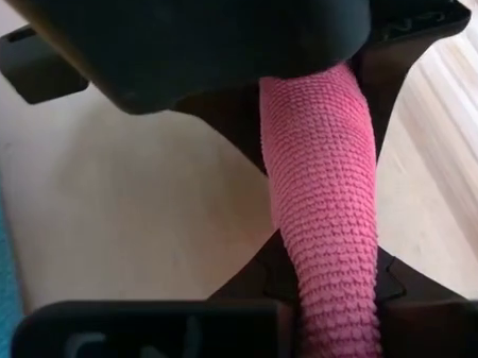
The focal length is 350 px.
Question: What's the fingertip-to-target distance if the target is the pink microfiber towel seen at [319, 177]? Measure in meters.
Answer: 0.034

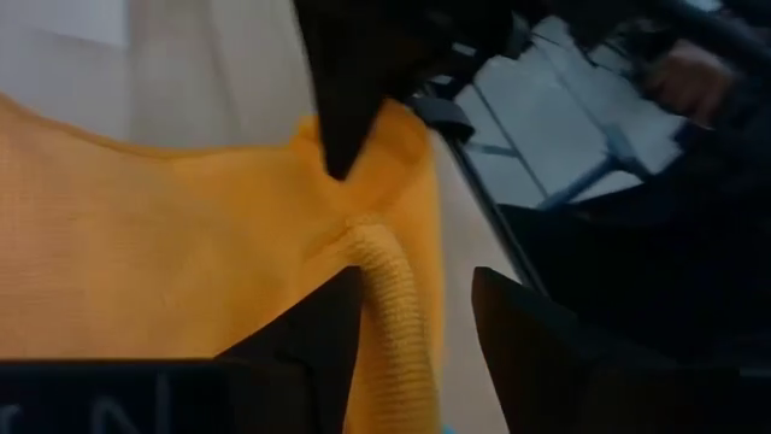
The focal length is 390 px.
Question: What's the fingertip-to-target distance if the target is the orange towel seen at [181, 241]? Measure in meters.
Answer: 0.092

